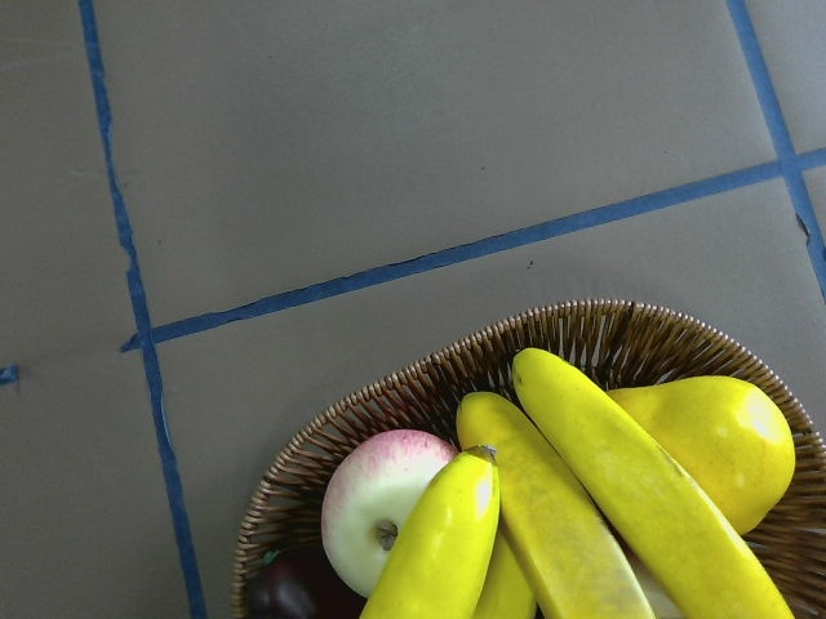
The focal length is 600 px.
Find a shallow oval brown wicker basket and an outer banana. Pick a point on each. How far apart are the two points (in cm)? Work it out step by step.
Shallow oval brown wicker basket: pixel (624, 342), depth ~ 29.1 cm
Outer banana: pixel (658, 508), depth ~ 20.1 cm
Difference in the image plane ~ 5.5 cm
Depth difference = 29.1 - 20.1 = 9.0 cm
Total distance = sqrt(difference in the image plane**2 + depth difference**2) = sqrt(5.5**2 + 9.0**2) = 10.5 cm
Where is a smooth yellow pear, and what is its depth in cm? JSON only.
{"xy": [718, 424], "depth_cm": 22.9}
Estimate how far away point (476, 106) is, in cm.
34.1
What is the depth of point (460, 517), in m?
0.21
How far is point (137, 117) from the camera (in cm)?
35.1
